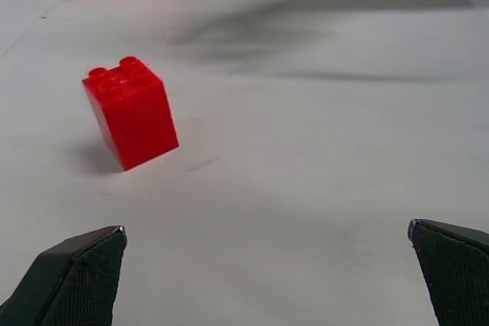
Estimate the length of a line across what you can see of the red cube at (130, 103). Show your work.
Real size: about 4.6 cm
Endpoints: (116, 67), (152, 157)
Size in the image = sqrt((152 - 116)^2 + (157 - 67)^2) = 97 px
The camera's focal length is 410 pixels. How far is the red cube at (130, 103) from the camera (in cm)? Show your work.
Depth = focal length * real size / size in the image = 410 * 4.6 / 97 = 19.4 cm
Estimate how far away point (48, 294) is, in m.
0.066
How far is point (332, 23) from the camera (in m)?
0.296
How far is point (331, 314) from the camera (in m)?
0.135
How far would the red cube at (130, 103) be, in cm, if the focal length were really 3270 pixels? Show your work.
Depth = focal length * real size / size in the image = 3270 * 4.6 / 97 = 155.1 cm
